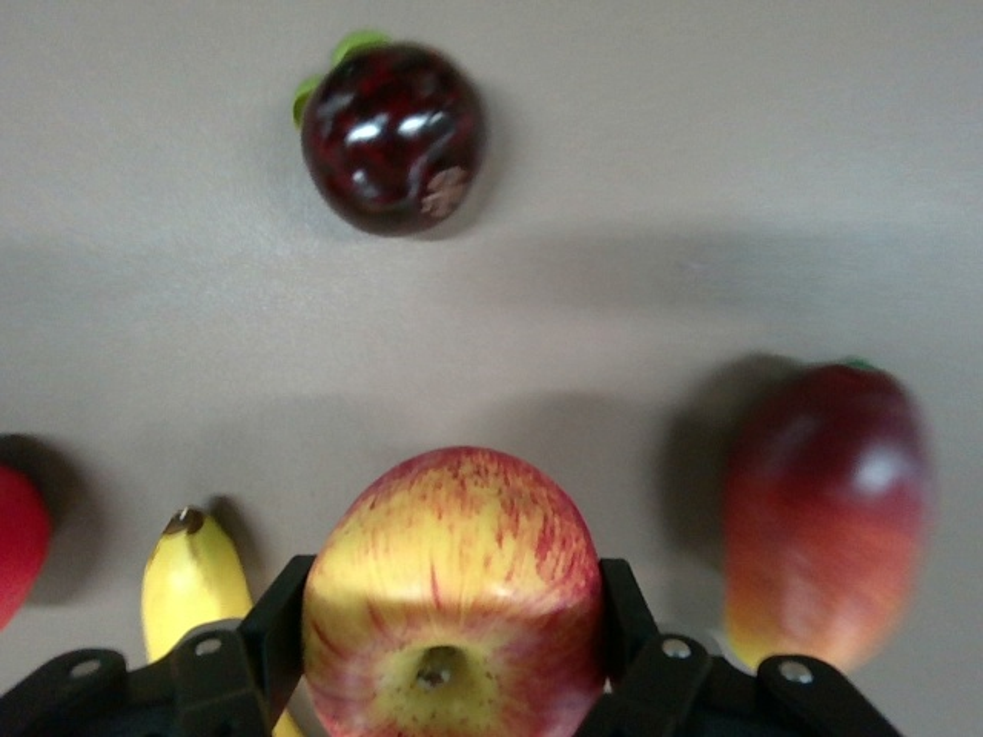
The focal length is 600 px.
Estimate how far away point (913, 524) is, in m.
0.193
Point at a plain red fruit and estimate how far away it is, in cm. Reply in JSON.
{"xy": [25, 525], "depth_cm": 22.5}
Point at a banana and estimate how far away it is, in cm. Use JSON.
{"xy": [195, 587], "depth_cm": 22.6}
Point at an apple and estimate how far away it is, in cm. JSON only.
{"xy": [455, 605], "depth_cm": 11.4}
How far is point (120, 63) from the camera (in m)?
0.221
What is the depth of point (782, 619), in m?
0.209
